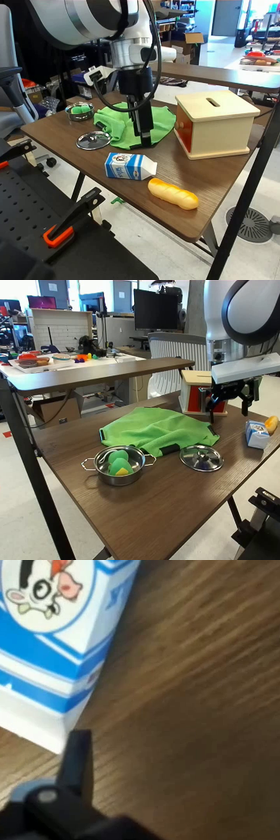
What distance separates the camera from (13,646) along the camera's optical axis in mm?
170

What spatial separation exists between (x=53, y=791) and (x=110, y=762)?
112mm

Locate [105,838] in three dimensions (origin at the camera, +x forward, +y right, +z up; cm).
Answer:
(9.1, -0.7, -2.6)

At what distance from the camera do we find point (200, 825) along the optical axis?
228mm

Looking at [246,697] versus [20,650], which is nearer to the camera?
[20,650]

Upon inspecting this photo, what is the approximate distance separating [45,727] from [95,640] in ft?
0.136

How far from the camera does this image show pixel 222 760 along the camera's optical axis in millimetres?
212

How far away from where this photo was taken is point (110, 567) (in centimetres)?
15.1

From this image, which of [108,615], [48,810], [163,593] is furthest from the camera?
[163,593]

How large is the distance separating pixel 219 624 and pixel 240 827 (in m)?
0.095

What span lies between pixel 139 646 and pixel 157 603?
0.020m

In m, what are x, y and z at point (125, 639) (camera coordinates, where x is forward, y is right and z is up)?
(0.204, -0.006, 0.026)

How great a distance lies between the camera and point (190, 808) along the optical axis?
8.87 inches

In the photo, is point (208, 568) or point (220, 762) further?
point (220, 762)

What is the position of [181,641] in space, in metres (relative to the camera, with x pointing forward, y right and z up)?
(0.198, 0.017, 0.024)

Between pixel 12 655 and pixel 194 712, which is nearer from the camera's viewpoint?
pixel 12 655

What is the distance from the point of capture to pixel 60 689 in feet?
0.566

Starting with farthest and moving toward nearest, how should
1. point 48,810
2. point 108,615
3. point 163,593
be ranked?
point 163,593
point 108,615
point 48,810

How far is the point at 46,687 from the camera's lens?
0.174 meters

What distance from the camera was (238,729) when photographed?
206 mm

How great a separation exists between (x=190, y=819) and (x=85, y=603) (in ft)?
0.394

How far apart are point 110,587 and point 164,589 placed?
4.1cm

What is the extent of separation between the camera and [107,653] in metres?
0.208
